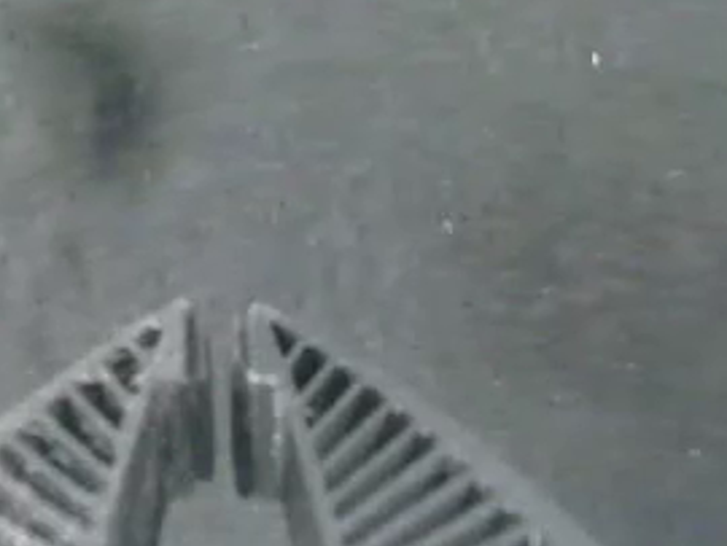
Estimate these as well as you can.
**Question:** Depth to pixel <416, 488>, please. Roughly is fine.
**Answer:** 4 inches.

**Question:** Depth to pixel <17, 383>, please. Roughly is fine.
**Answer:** 7 inches.

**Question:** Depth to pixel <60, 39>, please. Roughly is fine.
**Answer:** 8 inches.

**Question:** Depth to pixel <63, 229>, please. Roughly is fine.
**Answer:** 7 inches.

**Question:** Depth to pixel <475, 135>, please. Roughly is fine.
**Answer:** 7 inches.

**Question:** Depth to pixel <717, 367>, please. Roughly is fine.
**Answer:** 7 inches.

